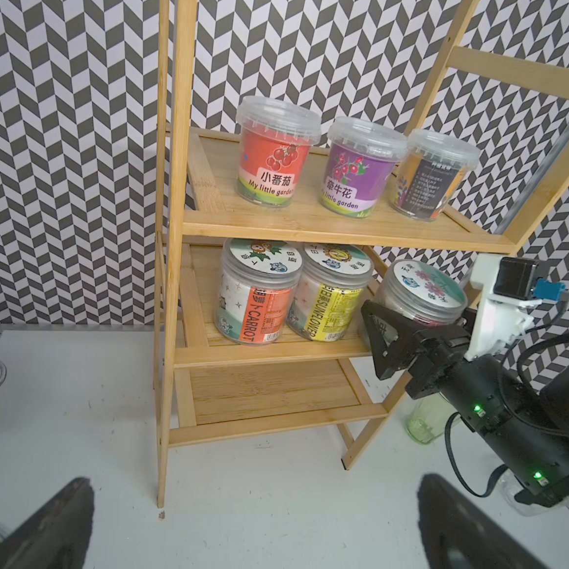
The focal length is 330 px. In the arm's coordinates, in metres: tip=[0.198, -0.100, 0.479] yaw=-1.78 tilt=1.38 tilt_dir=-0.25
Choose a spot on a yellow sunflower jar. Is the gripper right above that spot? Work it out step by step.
Yellow sunflower jar: pixel (329, 296)
Spot straight below the gripper: below the image
Gap right in the image ≈ 0.117 m
Gap up in the image ≈ 0.232 m
Image right, in the arm's axes = (cos(yaw), sin(yaw)) = (cos(-1.78), sin(-1.78)) = (-0.208, -0.978)
Image up, in the arm's axes = (-sin(yaw), cos(yaw)) = (0.978, -0.208)
Move = gap right × image right + gap up × image up = 0.117 × (-0.208, -0.978) + 0.232 × (0.978, -0.208) = (0.203, -0.163) m
Goal = tip + move = (0.198, -0.100) + (0.203, -0.163) = (0.401, -0.263) m
Distance to move = √(0.203² + (-0.163)²) = 0.260 m
Lined up (within 0.02 m)? 0.260 ≥ 0.02, so no
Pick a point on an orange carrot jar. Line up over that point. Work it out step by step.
Orange carrot jar: pixel (254, 300)
Spot straight below the gripper: below the image
Gap right in the image ≈ 0.035 m
Gap up in the image ≈ 0.205 m
Image right, in the arm's axes = (cos(yaw), sin(yaw)) = (cos(-1.78), sin(-1.78)) = (-0.208, -0.978)
Image up, in the arm's axes = (-sin(yaw), cos(yaw)) = (0.978, -0.208)
Move = gap right × image right + gap up × image up = 0.035 × (-0.208, -0.978) + 0.205 × (0.978, -0.208) = (0.193, -0.077) m
Goal = tip + move = (0.198, -0.100) + (0.193, -0.077) = (0.391, -0.177) m
Distance to move = √(0.193² + (-0.077)²) = 0.208 m
Already lined up (within 0.02 m)? 0.208 ≥ 0.02, so no
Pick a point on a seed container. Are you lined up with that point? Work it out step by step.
Seed container: pixel (420, 290)
Spot straight below the gripper: below the image
Gap right in the image ≈ 0.204 m
Gap up in the image ≈ 0.229 m
Image right, in the arm's axes = (cos(yaw), sin(yaw)) = (cos(-1.78), sin(-1.78)) = (-0.208, -0.978)
Image up, in the arm's axes = (-sin(yaw), cos(yaw)) = (0.978, -0.208)
Move = gap right × image right + gap up × image up = 0.204 × (-0.208, -0.978) + 0.229 × (0.978, -0.208) = (0.182, -0.247) m
Goal = tip + move = (0.198, -0.100) + (0.182, -0.247) = (0.380, -0.347) m
Distance to move = √(0.182² + (-0.247)²) = 0.307 m
Lined up (within 0.02 m)? 0.307 ≥ 0.02, so no
